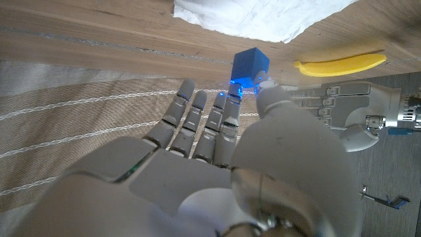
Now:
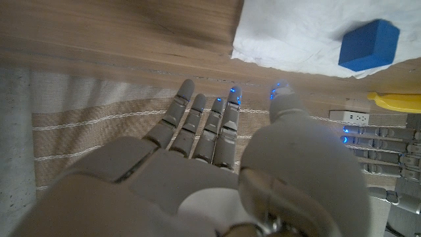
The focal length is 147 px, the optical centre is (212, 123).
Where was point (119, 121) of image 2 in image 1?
[42, 115]
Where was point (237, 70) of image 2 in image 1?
[183, 37]
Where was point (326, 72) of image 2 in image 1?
[262, 37]
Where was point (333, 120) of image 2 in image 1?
hidden
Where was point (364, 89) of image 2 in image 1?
[291, 58]
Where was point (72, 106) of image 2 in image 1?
out of view
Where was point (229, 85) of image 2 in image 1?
[179, 60]
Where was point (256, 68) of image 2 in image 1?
[202, 32]
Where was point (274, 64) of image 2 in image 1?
[217, 24]
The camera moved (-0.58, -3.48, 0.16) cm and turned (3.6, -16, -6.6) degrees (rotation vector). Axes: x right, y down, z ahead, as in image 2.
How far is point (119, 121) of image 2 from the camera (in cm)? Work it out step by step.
In image 1: (42, 115)
Lens distortion: small
Without the rotation = (42, 115) rotated by (-3.6, 16, 6.6) degrees = (117, 112)
Parallax in y = 112 − 121 = -9 px, too small to triangulate
Depth by eye ≈ 58.1 cm
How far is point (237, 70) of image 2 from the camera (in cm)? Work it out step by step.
In image 1: (183, 37)
Lens distortion: small, but non-square pixels can throw off triangulation
Depth by eye ≈ 26.7 cm
